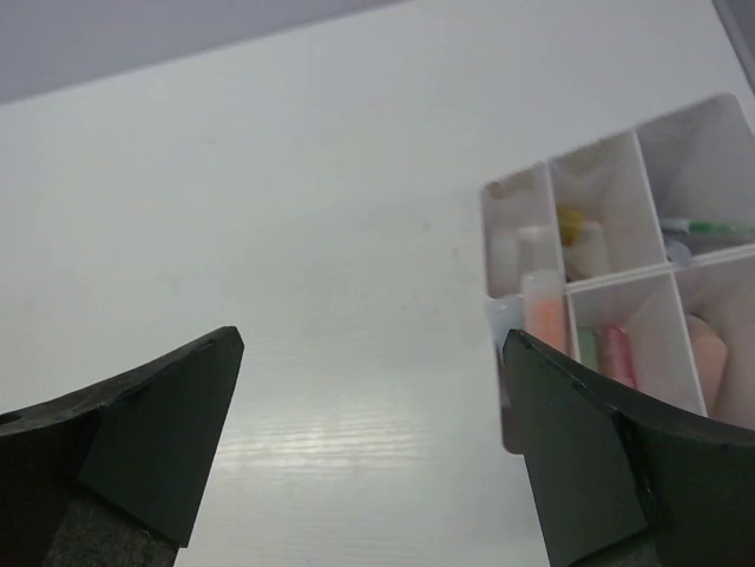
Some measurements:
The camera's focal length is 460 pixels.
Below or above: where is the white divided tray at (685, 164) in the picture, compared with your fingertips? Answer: The white divided tray at (685, 164) appears above the fingertips in the picture.
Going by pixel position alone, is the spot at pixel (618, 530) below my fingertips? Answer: Yes.
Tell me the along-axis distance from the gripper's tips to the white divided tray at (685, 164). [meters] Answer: Still 0.17 meters.
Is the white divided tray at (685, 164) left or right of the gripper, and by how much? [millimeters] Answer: I'd say 198 millimeters right.
